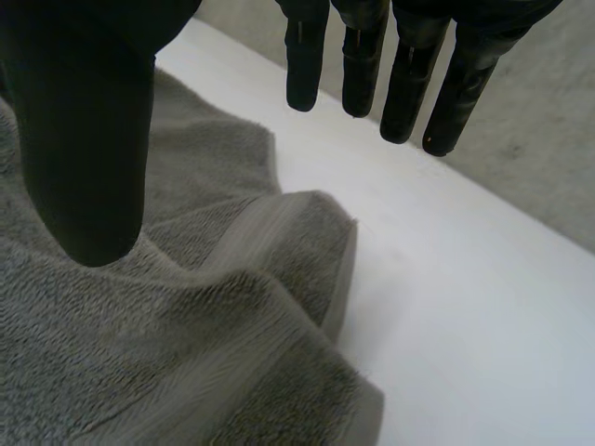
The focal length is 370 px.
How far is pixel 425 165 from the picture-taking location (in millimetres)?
598

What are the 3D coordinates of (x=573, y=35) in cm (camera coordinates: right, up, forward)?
(37.9, 25.0, 49.3)

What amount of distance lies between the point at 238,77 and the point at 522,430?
60.0cm

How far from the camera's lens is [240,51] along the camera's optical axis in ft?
2.565

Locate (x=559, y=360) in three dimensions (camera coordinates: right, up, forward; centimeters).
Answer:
(23.5, -12.4, 32.2)

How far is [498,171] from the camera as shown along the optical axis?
1.953 ft

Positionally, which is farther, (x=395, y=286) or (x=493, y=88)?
(x=493, y=88)

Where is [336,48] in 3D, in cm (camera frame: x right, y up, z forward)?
(8.1, 33.1, 70.4)

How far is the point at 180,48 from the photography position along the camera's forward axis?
26.16 inches

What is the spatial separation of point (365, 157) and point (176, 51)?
0.390 m

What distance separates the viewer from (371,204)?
0.418 meters

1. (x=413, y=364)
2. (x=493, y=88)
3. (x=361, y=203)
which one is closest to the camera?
(x=413, y=364)

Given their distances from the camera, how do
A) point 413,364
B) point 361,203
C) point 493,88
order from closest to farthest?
1. point 413,364
2. point 361,203
3. point 493,88

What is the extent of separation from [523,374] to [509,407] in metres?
0.037

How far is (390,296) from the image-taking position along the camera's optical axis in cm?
31.0

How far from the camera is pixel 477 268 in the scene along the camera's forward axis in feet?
1.284

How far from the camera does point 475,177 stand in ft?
2.033

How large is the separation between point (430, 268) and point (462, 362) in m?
0.097

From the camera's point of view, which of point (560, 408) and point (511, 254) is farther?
point (511, 254)

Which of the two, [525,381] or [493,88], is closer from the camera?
[525,381]

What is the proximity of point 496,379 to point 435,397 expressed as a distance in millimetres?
60

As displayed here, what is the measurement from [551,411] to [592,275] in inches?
11.67

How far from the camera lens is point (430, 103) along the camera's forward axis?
0.629 m
